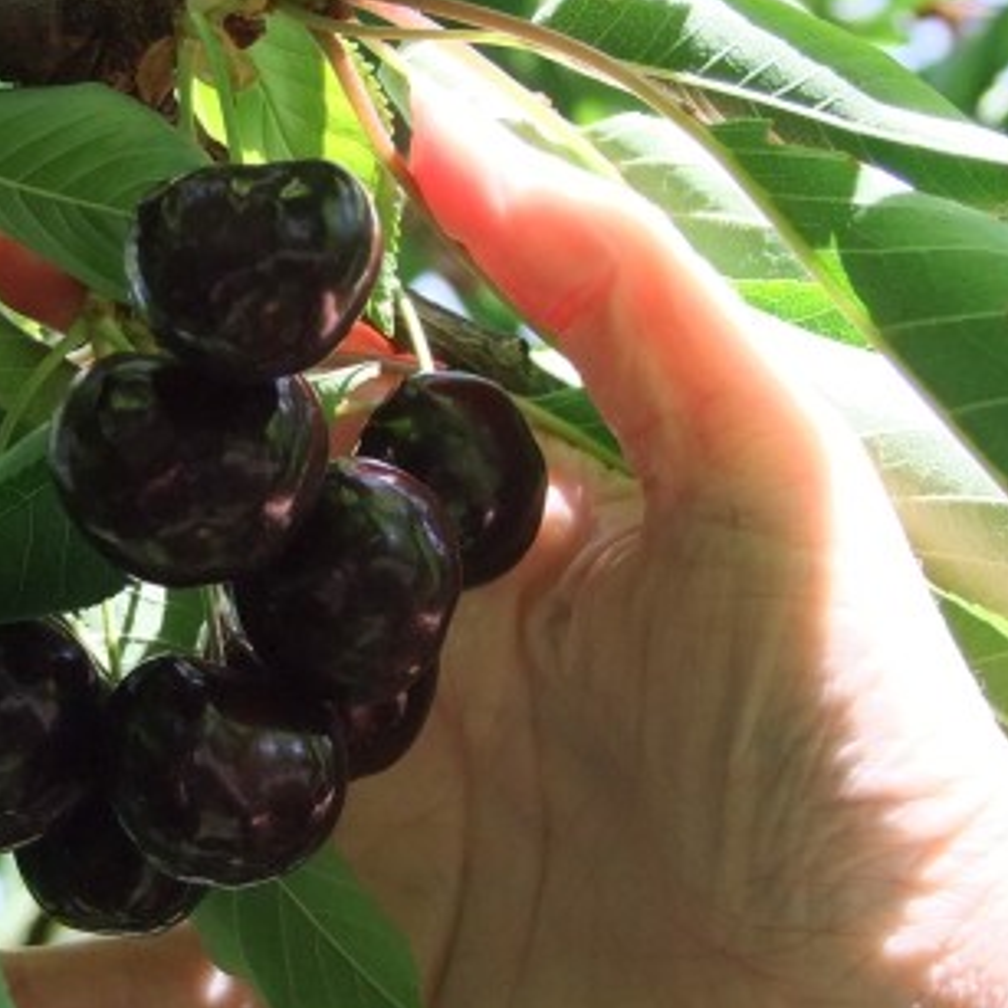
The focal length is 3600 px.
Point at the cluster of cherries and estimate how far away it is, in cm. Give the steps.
Location: (247, 536)
Endpoints: (123, 930), (359, 188)
Span in the image = √((359 - 123)² + (930 - 188)²) = 779 px
True span ≈ 8.0 cm
Distance = focal length · true span / span in the image = 3600 · 8.0 / 779 = 37.0 cm
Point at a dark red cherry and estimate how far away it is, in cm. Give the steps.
Location: (185, 464)
Endpoints: (50, 451), (320, 477)
Span in the image = √((320 - 50)² + (477 - 451)²) = 271 px
True span ≈ 2.7 cm
Distance = focal length · true span / span in the image = 3600 · 2.7 / 271 = 35.9 cm
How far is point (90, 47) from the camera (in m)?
0.39
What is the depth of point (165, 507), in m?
0.35
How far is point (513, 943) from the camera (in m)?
0.52
